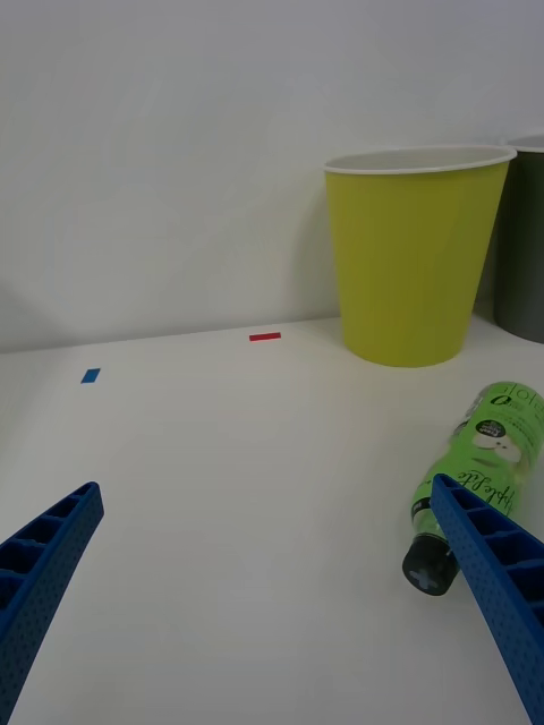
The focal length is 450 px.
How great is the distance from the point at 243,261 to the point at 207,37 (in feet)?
0.89

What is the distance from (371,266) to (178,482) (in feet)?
1.01

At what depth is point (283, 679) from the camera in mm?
263

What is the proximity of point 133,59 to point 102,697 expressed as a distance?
2.052ft

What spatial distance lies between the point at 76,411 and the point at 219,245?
0.30m

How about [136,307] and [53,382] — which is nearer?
[53,382]

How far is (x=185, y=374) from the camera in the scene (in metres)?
0.59

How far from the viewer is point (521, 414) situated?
0.36 meters

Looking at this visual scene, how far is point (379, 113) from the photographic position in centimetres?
56.5

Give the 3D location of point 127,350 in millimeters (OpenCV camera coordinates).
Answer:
(-218, -22, 677)

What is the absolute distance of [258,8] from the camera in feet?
1.66

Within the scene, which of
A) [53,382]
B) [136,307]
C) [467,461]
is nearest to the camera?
[467,461]

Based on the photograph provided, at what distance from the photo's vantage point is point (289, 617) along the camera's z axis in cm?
29.4

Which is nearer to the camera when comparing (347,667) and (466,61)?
(347,667)

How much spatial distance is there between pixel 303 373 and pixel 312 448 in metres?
0.14

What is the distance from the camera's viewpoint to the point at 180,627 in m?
0.30

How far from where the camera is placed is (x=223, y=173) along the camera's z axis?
1.948 ft

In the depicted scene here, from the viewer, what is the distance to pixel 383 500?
1.222ft

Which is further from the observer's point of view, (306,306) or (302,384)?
(306,306)

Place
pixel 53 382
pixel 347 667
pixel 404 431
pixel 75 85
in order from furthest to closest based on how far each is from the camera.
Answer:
pixel 53 382
pixel 75 85
pixel 404 431
pixel 347 667

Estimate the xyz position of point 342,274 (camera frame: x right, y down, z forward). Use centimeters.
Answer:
(8.9, -11.2, 55.0)

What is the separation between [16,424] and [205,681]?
0.39 m

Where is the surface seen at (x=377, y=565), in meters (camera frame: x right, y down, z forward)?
(0.077, 0.145, 0.320)
